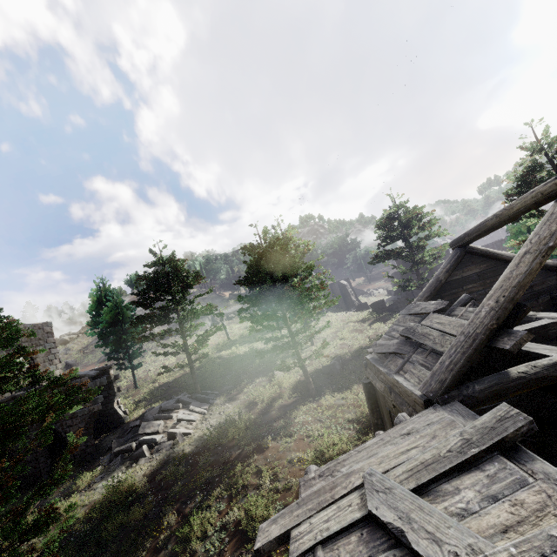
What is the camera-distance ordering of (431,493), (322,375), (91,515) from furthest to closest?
1. (322,375)
2. (91,515)
3. (431,493)

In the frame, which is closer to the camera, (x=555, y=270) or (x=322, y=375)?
(x=555, y=270)

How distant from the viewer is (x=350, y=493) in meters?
3.82

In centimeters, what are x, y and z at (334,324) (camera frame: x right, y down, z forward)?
(602, 490, 2989)

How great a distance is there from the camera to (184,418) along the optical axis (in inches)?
627

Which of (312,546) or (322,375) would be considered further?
(322,375)

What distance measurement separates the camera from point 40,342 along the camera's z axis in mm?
20438

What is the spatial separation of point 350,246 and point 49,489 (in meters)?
68.5

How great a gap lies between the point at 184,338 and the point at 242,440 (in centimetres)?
820

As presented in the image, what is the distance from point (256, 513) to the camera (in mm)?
8594

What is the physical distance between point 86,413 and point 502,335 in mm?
20003

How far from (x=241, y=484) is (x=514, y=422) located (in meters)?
9.76

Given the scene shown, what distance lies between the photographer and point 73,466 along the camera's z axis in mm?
15945

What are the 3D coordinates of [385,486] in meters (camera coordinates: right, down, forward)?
(1.35, 2.61, 3.50)

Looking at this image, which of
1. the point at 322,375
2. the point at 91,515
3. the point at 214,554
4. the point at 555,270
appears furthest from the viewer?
the point at 322,375

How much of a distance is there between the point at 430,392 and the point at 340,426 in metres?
8.15

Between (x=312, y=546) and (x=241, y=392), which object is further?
(x=241, y=392)

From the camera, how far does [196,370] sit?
2698 cm

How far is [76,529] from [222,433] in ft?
20.7

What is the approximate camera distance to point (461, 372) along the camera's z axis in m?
4.91

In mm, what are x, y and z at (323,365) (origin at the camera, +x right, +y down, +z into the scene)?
(3211, 6204, 19953)

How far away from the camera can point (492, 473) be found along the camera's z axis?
3033 millimetres

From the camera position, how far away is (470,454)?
10.8 ft
